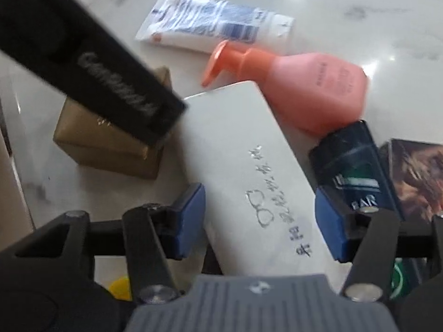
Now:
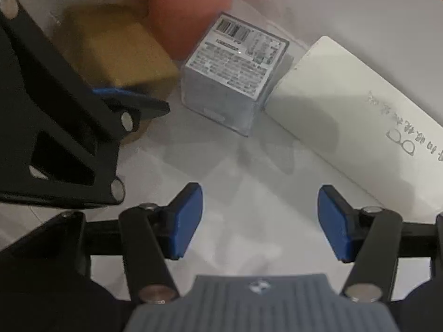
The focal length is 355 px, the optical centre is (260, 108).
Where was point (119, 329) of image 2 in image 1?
on the gripper
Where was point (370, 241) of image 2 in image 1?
on the gripper
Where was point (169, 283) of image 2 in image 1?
on the gripper
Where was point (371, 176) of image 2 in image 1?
out of view
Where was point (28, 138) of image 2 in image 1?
on the gripper
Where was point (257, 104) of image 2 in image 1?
out of view
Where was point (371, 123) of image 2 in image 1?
out of view
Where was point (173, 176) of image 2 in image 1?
out of view
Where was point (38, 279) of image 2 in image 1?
on the gripper
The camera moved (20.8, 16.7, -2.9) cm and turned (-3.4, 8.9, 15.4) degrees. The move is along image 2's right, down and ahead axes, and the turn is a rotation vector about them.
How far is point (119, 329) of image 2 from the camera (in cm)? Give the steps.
In image 1: it moves with the camera, so can't triangulate
Estimated depth ≈ 4.3 cm
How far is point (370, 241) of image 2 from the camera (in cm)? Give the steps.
In image 1: it moves with the camera, so can't triangulate
Estimated depth ≈ 8.0 cm
